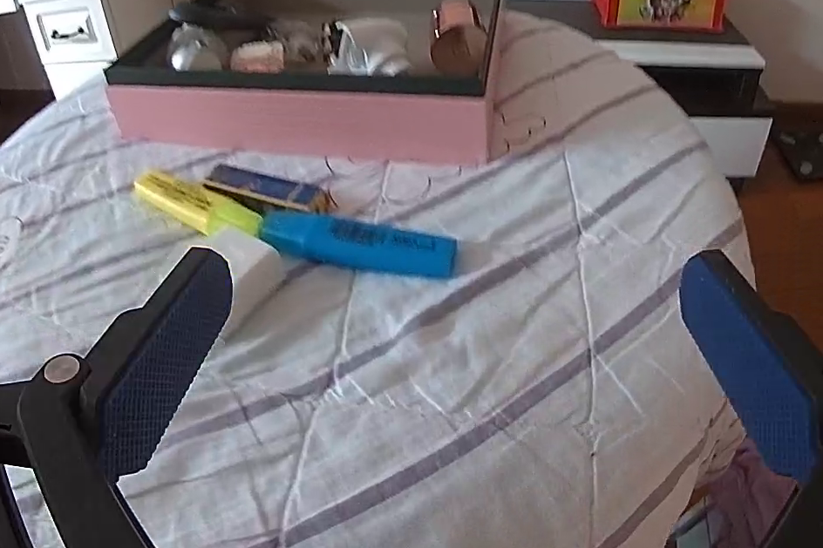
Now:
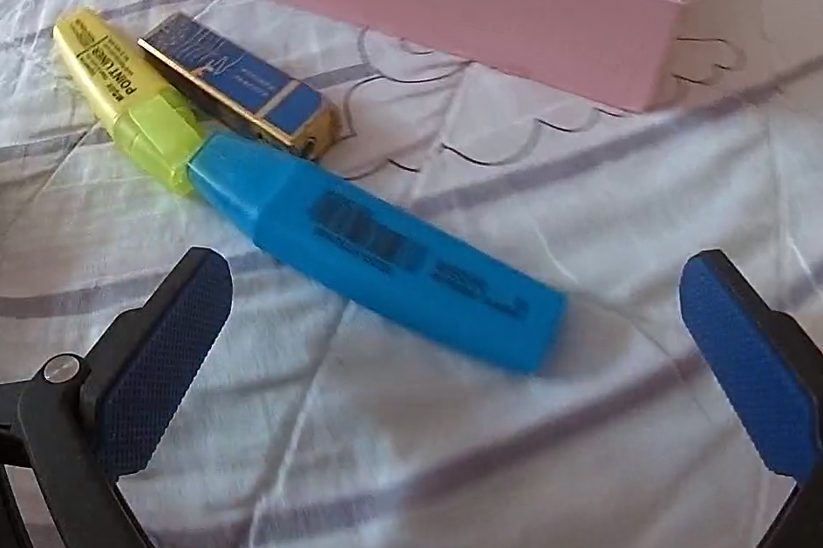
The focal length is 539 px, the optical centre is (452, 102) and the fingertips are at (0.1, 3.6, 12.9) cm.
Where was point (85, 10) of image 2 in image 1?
[150, 172]
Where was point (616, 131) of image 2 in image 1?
[472, 174]
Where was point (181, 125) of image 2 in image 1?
[248, 212]
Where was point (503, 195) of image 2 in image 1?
[418, 213]
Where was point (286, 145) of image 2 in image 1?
[307, 211]
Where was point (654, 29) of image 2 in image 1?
[476, 118]
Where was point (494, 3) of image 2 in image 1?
[393, 126]
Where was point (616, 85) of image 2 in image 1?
[468, 153]
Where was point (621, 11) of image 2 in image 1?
[460, 115]
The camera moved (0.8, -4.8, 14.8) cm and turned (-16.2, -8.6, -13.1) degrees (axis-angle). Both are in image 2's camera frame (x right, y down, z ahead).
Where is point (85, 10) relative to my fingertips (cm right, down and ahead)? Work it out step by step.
In image 1: (150, 172)
Lens distortion: too large to triangulate
Depth by eye ≈ 17.5 cm
Right of the camera ≈ -14.5 cm
Down from the camera ≈ -3.6 cm
From the fingertips = (right, down, depth) − fingertips = (-14.5, -3.6, 17.5) − (0.1, 3.6, 12.9) = (-14.6, -7.2, 4.6) cm
Would closing now pinch that exact spot? no
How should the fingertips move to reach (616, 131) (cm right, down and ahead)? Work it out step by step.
In image 1: (472, 174)
Lens distortion: small
Corrected for the turn = (472, 174) rotated by (16.2, 8.6, 13.1) degrees = (554, 34)
Parallax in y = 34 − 131 = -97 px
Pixels from centre = 34 − 102 = -68 px
Depth = (focal length × move down − pixels from centre × move ahead) / parallax = (539 × (-4.8) − (-68) × 14.8) / (-97) = (-2587.2 − (-1006.4)) / (-97) = -1580.8 / (-97) = 16.3 cm
Right of the camera ≈ 5.2 cm
Down from the camera ≈ 0.9 cm
From the fingertips = (right, down, depth) − fingertips = (5.2, 0.9, 16.3) − (0.1, 3.6, 12.9) = (5.1, -2.7, 3.4) cm
Would closing now pinch that exact spot? no
